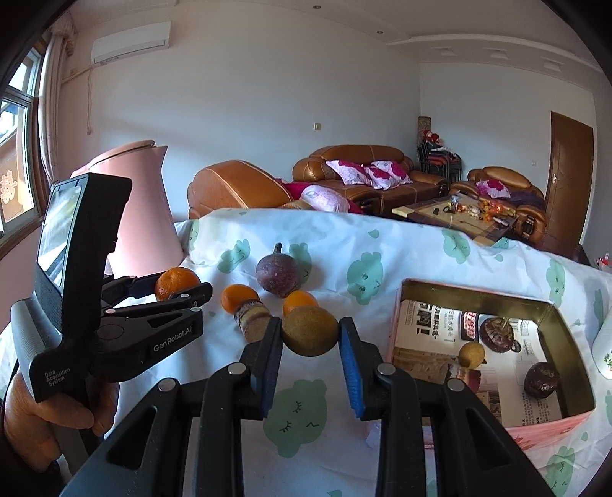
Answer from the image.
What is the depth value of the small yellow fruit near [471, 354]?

Roughly 0.15 meters.

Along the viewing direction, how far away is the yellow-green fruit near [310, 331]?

Roughly 0.11 meters.

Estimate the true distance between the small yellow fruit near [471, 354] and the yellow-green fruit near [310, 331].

Roughly 0.15 meters.

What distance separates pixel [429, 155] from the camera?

Roughly 3.30 meters.

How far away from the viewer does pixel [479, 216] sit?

Roughly 1.48 meters.

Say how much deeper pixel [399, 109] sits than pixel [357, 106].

Roughly 0.43 meters.

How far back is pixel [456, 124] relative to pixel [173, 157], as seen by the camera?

Roughly 1.25 meters.

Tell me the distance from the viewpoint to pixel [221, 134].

Roughly 1.96 meters.

